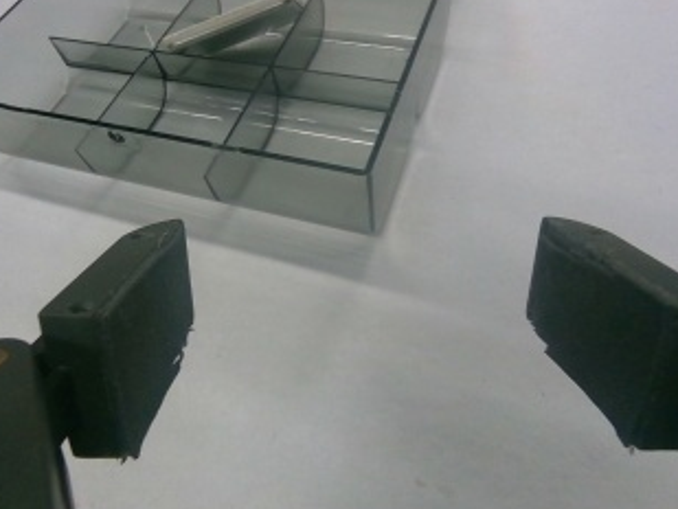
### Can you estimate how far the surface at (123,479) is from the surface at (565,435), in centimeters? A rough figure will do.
The distance is about 13 centimeters.

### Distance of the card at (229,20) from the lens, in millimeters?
The depth is 186 millimeters.

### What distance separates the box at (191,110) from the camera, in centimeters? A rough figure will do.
The box at (191,110) sits about 22 centimeters away.

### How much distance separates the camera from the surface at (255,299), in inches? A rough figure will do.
About 7 inches from the camera.

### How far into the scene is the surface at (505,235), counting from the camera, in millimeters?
173 millimeters, roughly.

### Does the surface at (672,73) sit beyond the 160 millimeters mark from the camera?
yes

